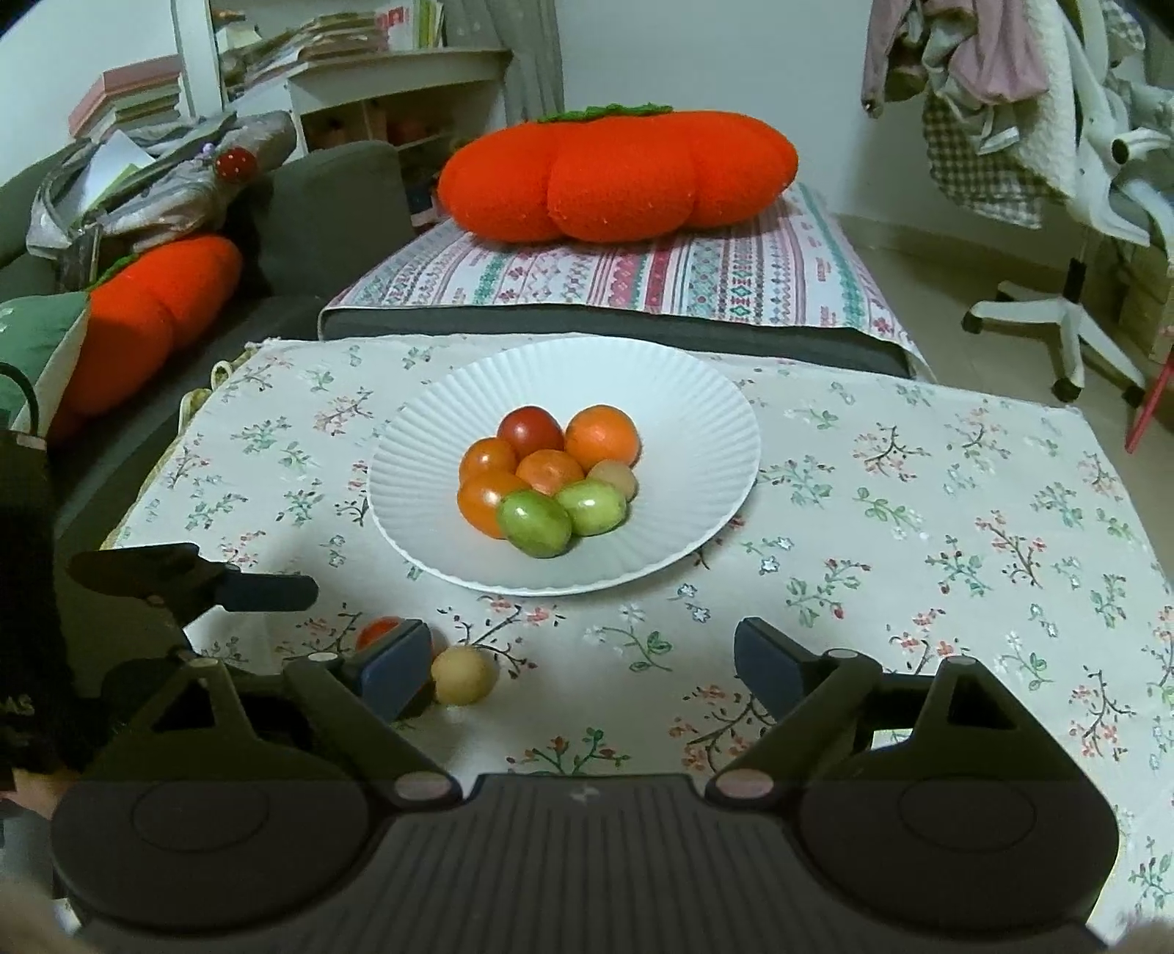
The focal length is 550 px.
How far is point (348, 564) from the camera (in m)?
0.287
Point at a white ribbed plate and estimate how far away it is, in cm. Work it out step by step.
Pixel: (683, 434)
Edges: (367, 489), (761, 444)
Size in the image = sqrt((761 - 367)^2 + (489 - 444)^2) = 397 px
True size ≈ 20.3 cm
Distance from the camera = focal length * true size / size in the image = 550 * 20.3 / 397 = 28.1 cm
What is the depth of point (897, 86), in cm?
74.9
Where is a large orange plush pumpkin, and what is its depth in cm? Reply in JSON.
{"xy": [617, 173], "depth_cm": 37.3}
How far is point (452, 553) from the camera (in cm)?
24.7
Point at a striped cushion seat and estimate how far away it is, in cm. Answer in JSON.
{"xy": [661, 272], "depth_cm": 41.6}
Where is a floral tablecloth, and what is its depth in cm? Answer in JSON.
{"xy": [918, 514], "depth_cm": 27.5}
